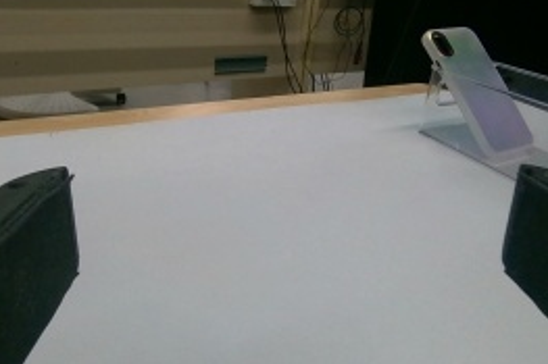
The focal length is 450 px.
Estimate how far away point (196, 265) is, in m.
0.26
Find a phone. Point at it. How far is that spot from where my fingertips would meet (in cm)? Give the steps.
Where the fingertips would meet: at (278, 186), depth ~ 11.4 cm
Phone: at (453, 46), depth ~ 46.4 cm
Ahead = object depth - fingertip depth = 46.4 - 11.4 = 35.0 cm
Right of the fingertips ~ 21.0 cm
Down from the fingertips ~ -12.1 cm
Distance = sqrt(ahead**2 + right**2 + down**2) = sqrt(35.0**2 + 21.0**2 + (-12.1)**2) = 42.6 cm
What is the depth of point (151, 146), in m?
0.41
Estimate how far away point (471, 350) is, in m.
0.22
